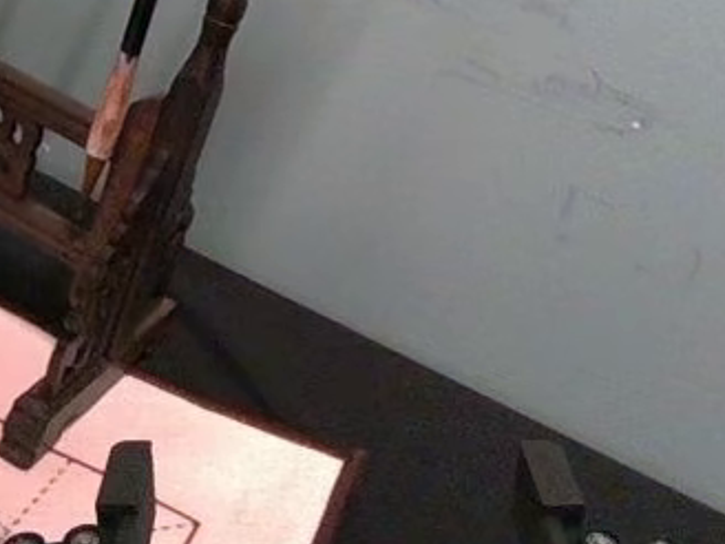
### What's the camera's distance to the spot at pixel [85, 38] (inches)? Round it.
16 inches.

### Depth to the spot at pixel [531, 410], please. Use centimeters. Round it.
44 centimeters.

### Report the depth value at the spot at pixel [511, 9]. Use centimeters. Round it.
37 centimeters.

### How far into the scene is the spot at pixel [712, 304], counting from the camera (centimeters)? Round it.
40 centimeters.

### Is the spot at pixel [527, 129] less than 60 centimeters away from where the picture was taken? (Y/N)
Y.

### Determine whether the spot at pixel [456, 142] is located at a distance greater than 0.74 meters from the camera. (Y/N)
N.

